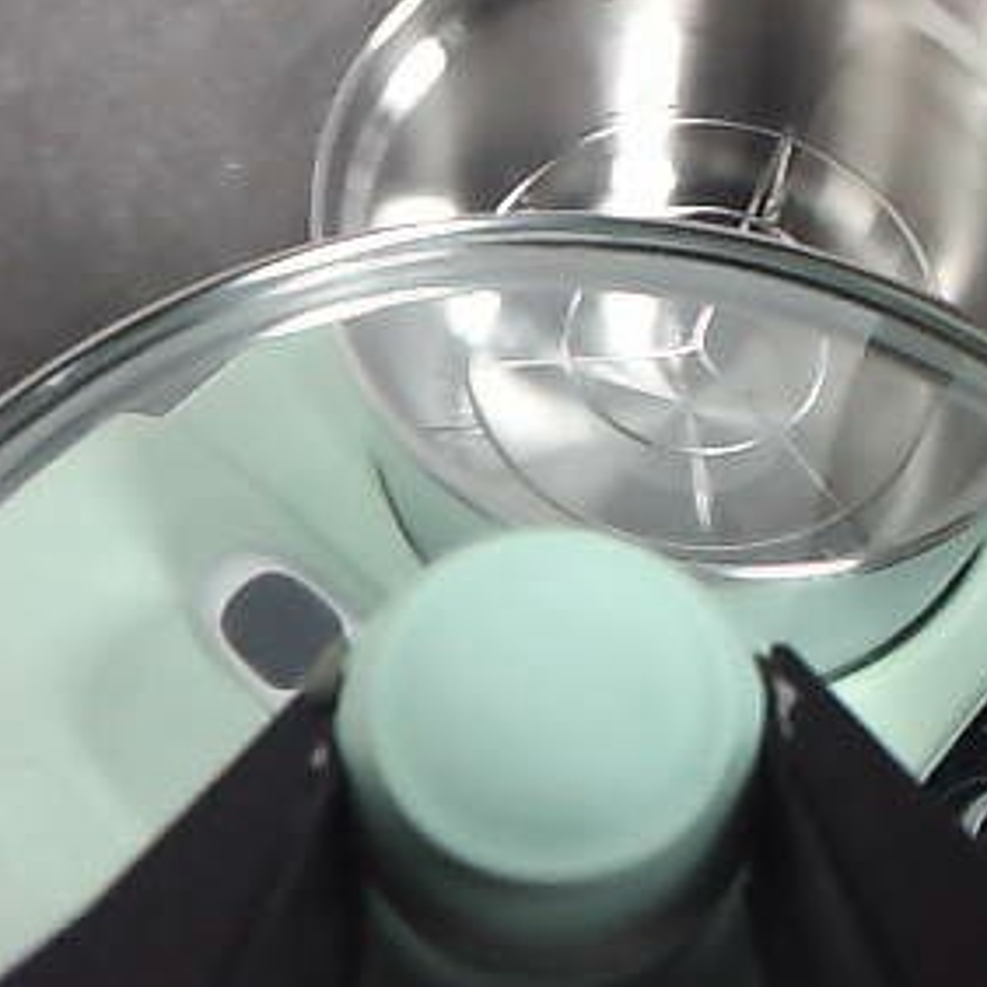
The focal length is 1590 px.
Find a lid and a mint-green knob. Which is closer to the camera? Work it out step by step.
Lid: pixel (190, 523), depth ≈ 17.5 cm
Mint-green knob: pixel (554, 698), depth ≈ 10.8 cm
Comparison: 10.8 < 17.5
Closer: mint-green knob
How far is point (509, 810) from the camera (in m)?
0.10
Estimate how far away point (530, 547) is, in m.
0.12
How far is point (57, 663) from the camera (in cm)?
16.6
